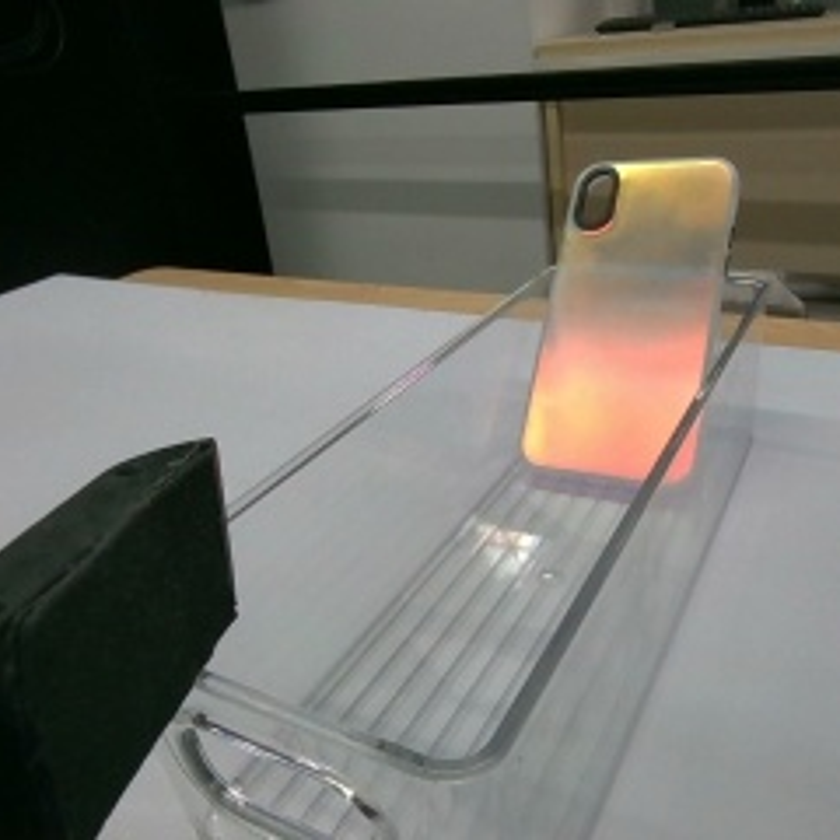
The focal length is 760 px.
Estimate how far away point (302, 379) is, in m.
0.443
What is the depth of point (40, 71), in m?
1.354
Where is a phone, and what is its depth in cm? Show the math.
Position in the image: (652, 218)
Endpoints: (600, 474), (663, 162)
Size in the image = sqrt((663 - 600)^2 + (474 - 162)^2) = 318 px
Actual size: about 13.9 cm
Depth = focal length * actual size / size in the image = 760 * 13.9 / 318 = 33.2 cm
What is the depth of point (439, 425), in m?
0.276
